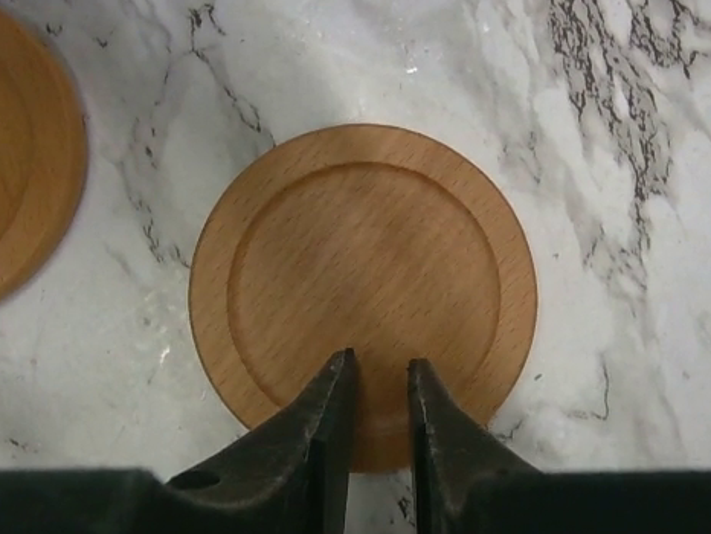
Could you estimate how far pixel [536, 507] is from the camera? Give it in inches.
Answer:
1.2 in
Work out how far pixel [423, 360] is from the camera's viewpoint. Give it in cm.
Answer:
14.1 cm
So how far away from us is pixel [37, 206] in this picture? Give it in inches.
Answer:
6.4 in
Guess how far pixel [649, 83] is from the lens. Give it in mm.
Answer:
161 mm
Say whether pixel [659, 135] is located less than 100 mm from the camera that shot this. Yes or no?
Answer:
no
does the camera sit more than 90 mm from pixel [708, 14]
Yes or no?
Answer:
yes
